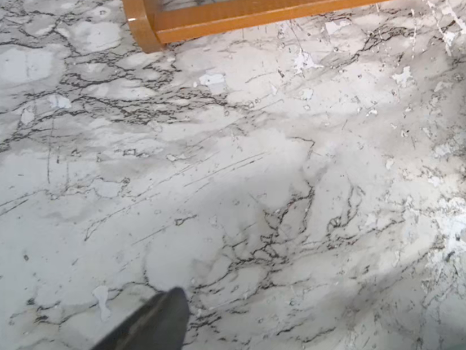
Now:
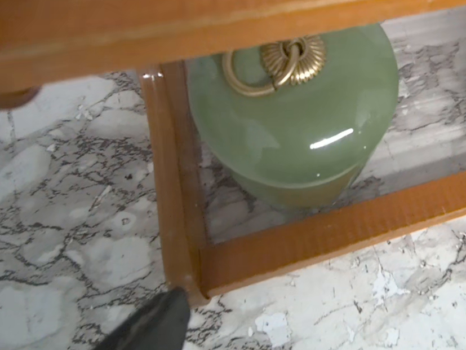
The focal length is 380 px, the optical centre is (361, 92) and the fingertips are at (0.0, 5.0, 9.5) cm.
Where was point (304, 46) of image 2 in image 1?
out of view
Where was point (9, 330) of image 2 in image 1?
[13, 74]
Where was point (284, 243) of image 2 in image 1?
[218, 9]
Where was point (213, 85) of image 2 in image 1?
out of view
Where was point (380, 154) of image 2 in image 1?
out of view
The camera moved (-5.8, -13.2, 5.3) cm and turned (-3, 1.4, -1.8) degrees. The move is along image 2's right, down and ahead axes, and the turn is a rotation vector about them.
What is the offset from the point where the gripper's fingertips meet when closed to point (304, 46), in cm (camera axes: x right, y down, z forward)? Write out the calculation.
Match in image 1: out of view, so can't triangulate
Estimated depth ~ 12.8 cm
Right of the camera = (x - centre x) * depth / focal length = (304 - 361) * 12.8 / 380 = -1.9 cm
Down from the camera = (y - centre y) * depth / focal length = (46 - 92) * 12.8 / 380 = -1.5 cm
Offset = (right, down, depth) - fingertips = (-1.9, -1.5, 12.8) - (0.0, 5.0, 9.5) = (-1.9, -6.5, 3.3) cm
Between the fingers? no
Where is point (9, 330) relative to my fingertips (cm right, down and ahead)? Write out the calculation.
Match in image 1: (13, 74)
Lens distortion: small
Without the rotation = (13, 74) rotated by (3, -1.4, 1.8) degrees = (-5, 42)
Disparity in y = 42 - 330 = -288 px
Pixels from centre = 42 - 92 = -50 px
Depth = (focal length * move down - pixels from centre * move ahead) / disparity = (380 * (-13.2) - (-50) * 5.3) / (-288) = (-5016 - (-265)) / (-288) = -4751 / (-288) = 16.5 cm
Right of the camera ~ -15.4 cm
Down from the camera ~ 9.7 cm
Offset = (right, down, depth) - fingertips = (-15.4, 9.7, 16.5) - (0.0, 5.0, 9.5) = (-15.4, 4.7, 7.0) cm
Between the fingers? no
